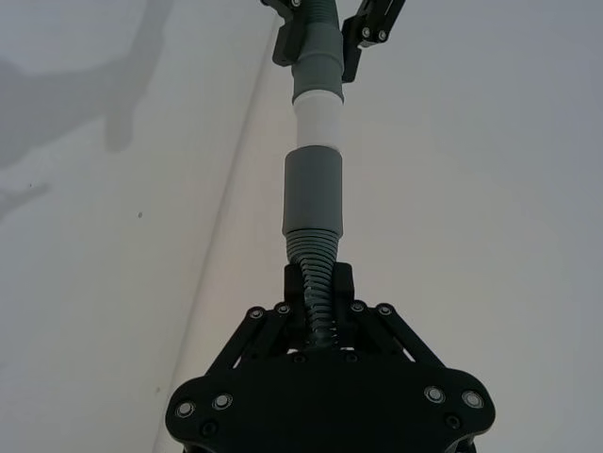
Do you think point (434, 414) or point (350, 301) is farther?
point (350, 301)

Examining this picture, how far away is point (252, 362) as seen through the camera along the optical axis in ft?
0.38

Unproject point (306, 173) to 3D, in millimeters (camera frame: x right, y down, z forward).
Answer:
(3, -25, 174)

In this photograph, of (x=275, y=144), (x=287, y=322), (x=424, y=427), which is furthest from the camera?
(x=275, y=144)

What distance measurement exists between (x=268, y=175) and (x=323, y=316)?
32.6 cm

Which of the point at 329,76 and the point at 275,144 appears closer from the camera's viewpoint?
the point at 329,76

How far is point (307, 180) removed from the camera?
17.3cm

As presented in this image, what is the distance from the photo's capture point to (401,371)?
11.2cm

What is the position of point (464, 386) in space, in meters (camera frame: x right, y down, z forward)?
(0.048, 0.047, 0.107)

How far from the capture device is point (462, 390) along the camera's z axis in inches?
4.19

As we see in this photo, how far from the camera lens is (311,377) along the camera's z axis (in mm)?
109

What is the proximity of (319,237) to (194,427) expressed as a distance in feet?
0.31

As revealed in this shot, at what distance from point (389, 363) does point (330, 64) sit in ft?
0.46

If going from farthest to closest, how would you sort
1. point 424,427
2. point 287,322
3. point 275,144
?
point 275,144 → point 287,322 → point 424,427

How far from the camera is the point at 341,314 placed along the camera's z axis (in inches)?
5.98

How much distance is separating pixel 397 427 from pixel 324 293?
7.1 cm

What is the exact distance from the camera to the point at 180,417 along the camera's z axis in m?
0.10

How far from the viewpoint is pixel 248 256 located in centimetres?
46.9

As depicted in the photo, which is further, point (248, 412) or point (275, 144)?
point (275, 144)

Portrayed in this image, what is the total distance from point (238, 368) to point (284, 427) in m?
0.03

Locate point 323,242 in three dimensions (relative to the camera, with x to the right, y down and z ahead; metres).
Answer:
(0.011, 0.007, 0.169)

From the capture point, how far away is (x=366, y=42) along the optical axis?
0.19 meters

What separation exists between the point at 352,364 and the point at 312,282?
0.05 metres
